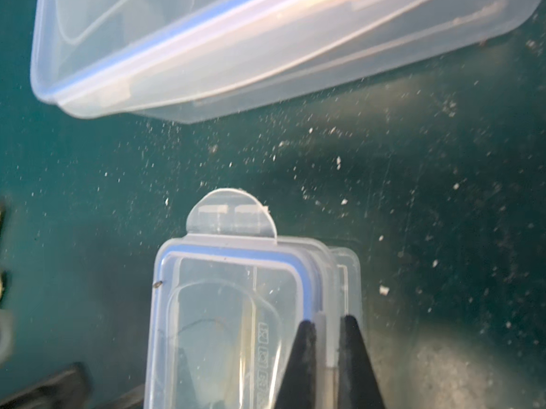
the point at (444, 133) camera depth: 134 mm
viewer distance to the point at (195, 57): 110 mm
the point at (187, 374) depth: 148 mm
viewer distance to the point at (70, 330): 302 mm
